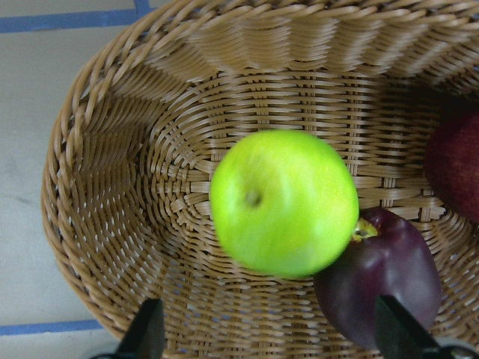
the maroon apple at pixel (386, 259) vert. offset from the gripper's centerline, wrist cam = 0.3 inches up
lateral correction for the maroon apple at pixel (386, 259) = 2.8 inches right
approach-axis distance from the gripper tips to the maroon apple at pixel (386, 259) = 1.7 inches
